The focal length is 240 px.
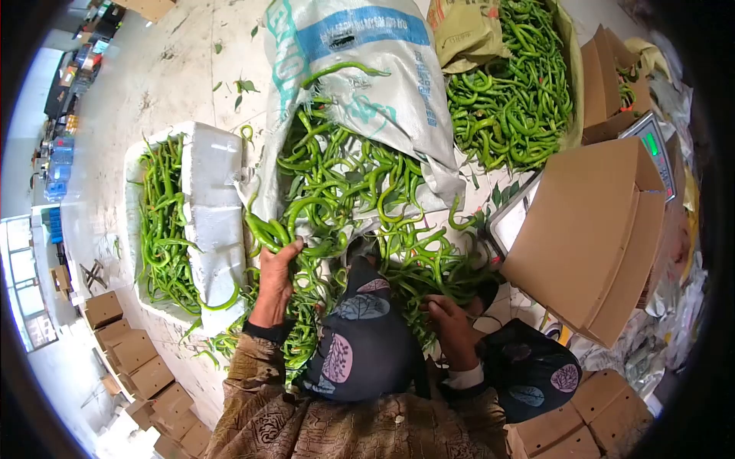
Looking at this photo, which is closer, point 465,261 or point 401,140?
point 401,140

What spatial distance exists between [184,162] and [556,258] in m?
1.040

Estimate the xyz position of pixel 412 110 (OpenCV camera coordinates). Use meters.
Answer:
(0.108, -0.214, 0.437)

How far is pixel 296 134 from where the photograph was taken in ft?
1.987

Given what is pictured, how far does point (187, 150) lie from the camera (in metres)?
0.456

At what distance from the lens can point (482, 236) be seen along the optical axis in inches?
23.94

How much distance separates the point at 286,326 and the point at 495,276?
0.660 m

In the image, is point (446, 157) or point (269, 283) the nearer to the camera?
point (269, 283)

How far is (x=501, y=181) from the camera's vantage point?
1.939 feet

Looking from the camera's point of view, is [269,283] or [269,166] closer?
[269,283]

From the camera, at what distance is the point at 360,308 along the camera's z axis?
0.790ft

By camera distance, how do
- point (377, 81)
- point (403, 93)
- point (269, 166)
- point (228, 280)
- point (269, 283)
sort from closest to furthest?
1. point (269, 283)
2. point (403, 93)
3. point (377, 81)
4. point (269, 166)
5. point (228, 280)

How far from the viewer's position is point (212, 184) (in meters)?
0.553

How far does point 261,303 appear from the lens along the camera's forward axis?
14.41 inches

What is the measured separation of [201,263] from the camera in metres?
0.491

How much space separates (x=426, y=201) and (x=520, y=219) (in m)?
0.259

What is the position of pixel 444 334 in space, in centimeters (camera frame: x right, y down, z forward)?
(15.1, 20.9, 35.9)

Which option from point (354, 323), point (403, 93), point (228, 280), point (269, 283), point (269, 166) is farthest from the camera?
point (228, 280)

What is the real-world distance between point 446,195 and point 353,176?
25.8 centimetres

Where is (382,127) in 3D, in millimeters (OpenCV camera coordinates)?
(55, -207, 519)

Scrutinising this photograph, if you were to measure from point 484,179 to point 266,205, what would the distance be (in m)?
0.600

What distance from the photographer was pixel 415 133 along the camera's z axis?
1.451 feet

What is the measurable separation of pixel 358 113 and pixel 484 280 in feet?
1.880
